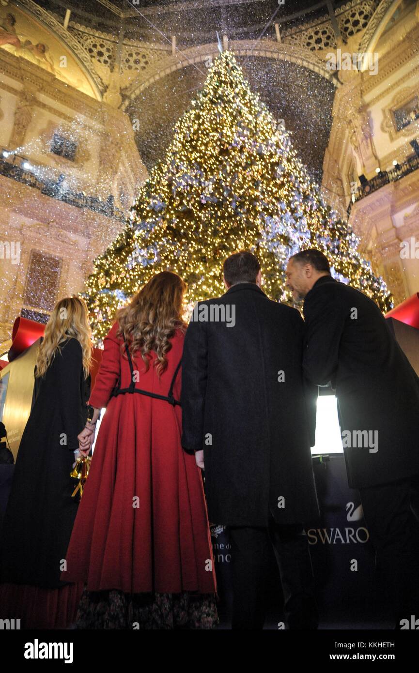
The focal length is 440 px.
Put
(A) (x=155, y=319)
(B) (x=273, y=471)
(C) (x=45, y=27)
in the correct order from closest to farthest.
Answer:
(B) (x=273, y=471)
(A) (x=155, y=319)
(C) (x=45, y=27)

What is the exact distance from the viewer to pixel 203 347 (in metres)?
1.96

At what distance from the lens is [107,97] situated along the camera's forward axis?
32.2 feet

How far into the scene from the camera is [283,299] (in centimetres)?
609

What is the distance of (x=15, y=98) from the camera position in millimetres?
9109

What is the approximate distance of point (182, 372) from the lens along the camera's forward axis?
1.95m

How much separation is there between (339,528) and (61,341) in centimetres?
202

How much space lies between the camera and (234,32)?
9445 mm

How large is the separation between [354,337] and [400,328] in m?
2.08

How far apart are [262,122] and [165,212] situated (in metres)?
2.12

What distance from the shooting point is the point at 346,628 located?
84.8 inches

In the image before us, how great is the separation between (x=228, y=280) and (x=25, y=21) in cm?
1003

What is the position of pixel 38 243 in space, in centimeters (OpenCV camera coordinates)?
(-363, -196, 921)

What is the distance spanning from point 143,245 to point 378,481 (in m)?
5.28

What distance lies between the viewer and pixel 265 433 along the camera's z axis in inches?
69.4

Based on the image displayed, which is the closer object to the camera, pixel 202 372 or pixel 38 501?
pixel 202 372

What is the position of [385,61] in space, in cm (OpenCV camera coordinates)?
(346, -540, 856)

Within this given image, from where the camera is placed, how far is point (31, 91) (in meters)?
9.25

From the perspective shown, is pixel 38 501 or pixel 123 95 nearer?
pixel 38 501

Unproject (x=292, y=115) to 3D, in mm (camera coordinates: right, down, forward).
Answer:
(1802, -4772, 9422)

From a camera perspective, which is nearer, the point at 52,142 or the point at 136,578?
the point at 136,578

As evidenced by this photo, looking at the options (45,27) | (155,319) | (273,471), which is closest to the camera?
(273,471)

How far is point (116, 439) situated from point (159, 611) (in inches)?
28.9
